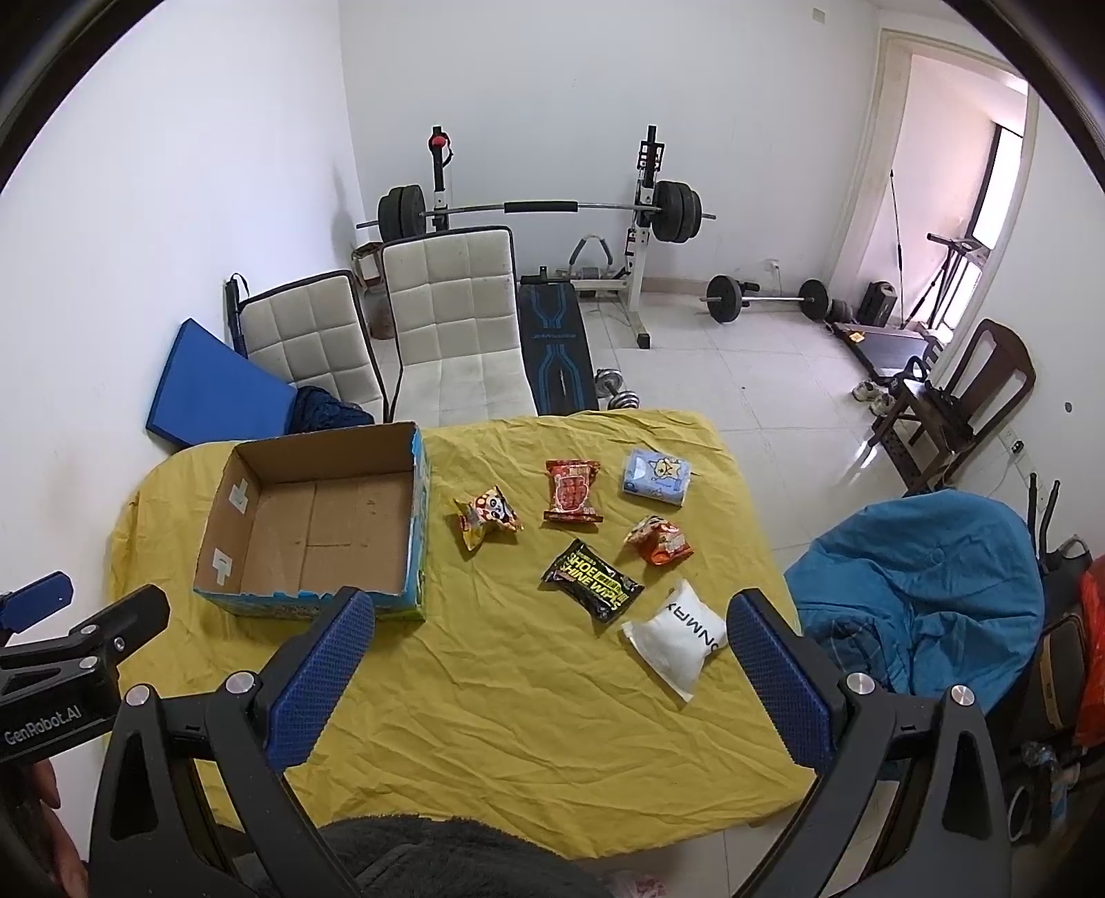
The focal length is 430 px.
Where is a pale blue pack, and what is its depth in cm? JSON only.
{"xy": [657, 477], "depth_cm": 56.9}
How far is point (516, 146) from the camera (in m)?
1.553
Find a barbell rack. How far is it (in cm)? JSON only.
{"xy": [539, 208], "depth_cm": 158.6}
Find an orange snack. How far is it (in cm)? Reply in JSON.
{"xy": [658, 541], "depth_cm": 49.8}
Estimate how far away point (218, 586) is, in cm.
44.6
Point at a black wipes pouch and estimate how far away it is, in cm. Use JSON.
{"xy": [592, 582], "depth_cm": 48.6}
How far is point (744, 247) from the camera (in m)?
2.029
